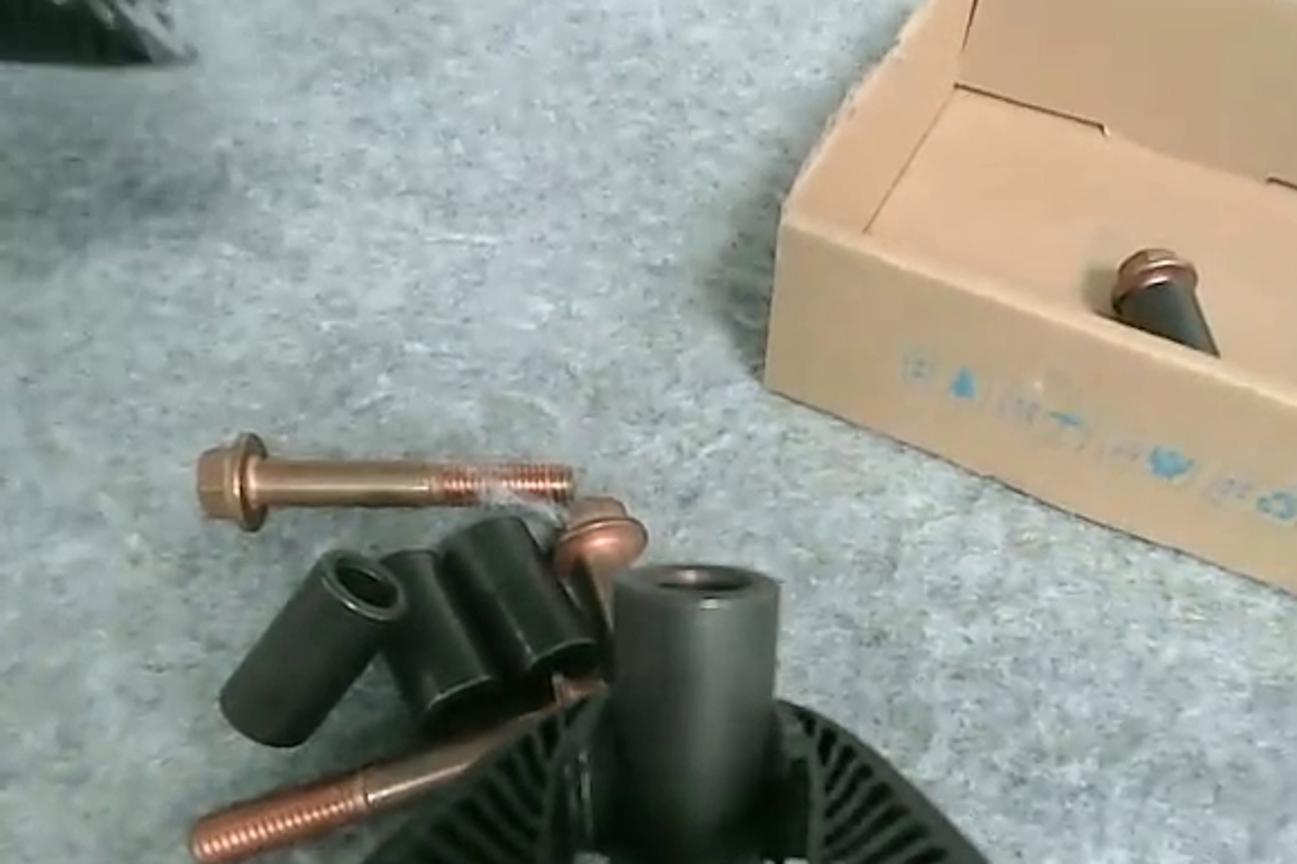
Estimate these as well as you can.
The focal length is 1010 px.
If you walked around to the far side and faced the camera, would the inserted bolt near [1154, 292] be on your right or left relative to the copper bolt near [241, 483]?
left
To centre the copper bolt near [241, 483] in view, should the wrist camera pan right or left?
left
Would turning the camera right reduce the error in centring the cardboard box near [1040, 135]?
yes
